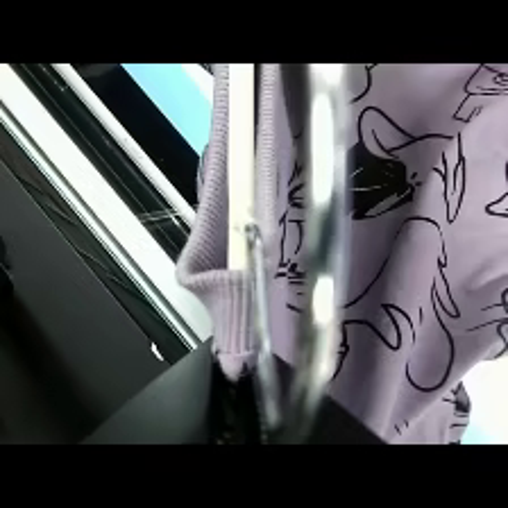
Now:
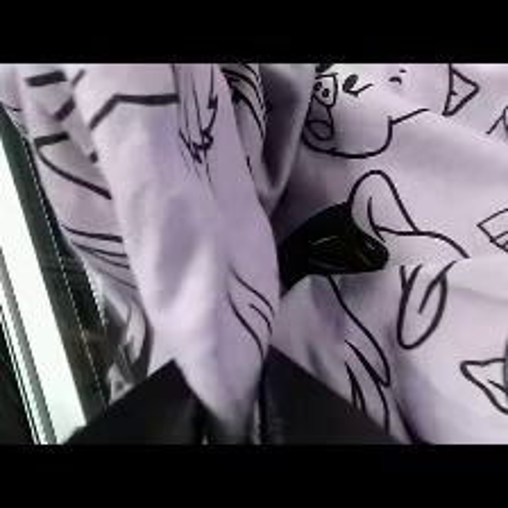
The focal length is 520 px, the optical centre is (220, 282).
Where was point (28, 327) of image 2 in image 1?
[143, 264]
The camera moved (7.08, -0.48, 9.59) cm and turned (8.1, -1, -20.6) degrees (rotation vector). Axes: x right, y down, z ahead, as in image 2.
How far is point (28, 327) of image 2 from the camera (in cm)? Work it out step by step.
In image 1: (143, 264)
Lens distortion: small
With the camera's turn undone = (143, 264) rotated by (-8.1, 1, 20.6) degrees = (150, 312)
Parallax in x = 150 - 28 = 122 px
Pixels from centre = 150 - 220 = -70 px
Depth = (focal length * move right - pixels from centre * move ahead) / parallax = (520 * 7.08 - (-70) * 9.59) / 122 = (3681.6 - (-671.3)) / 122 = 4352.9 / 122 = 35.7 cm
